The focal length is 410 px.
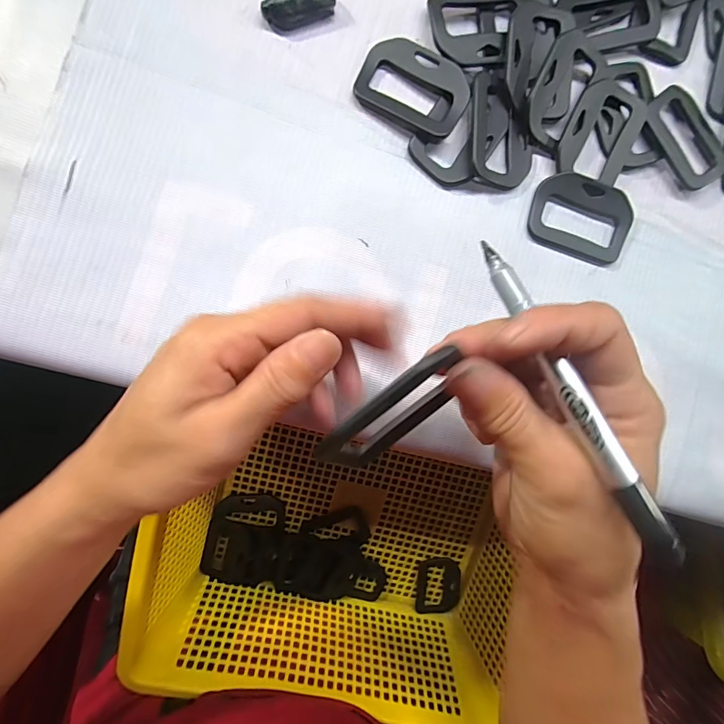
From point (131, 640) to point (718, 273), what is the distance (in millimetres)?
458

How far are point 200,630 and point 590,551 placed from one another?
32.1 cm

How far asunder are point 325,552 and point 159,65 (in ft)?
1.230

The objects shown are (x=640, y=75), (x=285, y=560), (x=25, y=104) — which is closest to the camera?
(x=25, y=104)

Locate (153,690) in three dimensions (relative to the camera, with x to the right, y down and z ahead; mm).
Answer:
(-145, 228, 286)

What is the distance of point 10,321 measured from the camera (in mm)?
202

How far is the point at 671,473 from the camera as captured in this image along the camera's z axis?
25.7cm

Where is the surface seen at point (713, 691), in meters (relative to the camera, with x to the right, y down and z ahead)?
(0.390, 0.366, 0.460)

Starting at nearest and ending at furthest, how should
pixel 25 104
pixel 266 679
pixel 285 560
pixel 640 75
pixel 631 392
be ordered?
pixel 631 392 → pixel 25 104 → pixel 640 75 → pixel 266 679 → pixel 285 560

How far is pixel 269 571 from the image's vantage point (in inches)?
15.07

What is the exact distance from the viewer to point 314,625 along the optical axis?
364 mm

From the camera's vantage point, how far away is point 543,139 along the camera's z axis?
23.8 cm

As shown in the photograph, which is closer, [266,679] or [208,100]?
[208,100]

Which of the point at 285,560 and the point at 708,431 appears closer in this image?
the point at 708,431

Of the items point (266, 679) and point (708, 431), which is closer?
point (708, 431)

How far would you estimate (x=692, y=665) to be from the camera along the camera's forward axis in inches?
18.55

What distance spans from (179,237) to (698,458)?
13.11 inches

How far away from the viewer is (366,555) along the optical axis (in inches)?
15.52

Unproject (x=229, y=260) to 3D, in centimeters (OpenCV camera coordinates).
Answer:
(-7.1, -5.4, 21.9)

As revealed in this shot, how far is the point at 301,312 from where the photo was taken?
0.154 metres

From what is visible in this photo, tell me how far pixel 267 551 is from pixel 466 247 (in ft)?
1.044

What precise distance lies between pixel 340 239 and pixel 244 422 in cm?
12.7

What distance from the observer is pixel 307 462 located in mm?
371
